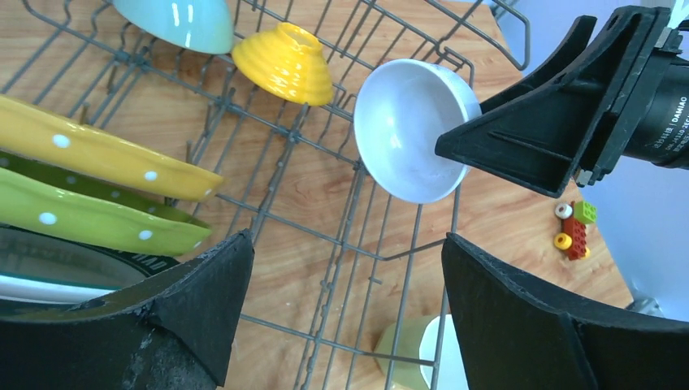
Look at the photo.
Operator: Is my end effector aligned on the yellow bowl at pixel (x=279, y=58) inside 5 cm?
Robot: nope
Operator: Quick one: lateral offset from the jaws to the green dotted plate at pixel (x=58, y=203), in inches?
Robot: left 5.6 in
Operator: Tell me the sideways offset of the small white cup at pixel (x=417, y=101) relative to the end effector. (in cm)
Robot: right 5.7 cm
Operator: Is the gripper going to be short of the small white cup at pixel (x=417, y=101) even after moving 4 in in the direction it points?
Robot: yep
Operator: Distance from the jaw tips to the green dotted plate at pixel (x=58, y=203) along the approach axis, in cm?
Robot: approx. 2.5 cm
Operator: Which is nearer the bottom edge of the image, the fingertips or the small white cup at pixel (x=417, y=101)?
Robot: the fingertips
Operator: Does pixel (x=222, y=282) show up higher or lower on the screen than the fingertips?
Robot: lower
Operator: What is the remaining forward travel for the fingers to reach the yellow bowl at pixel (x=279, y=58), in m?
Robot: approx. 0.268 m
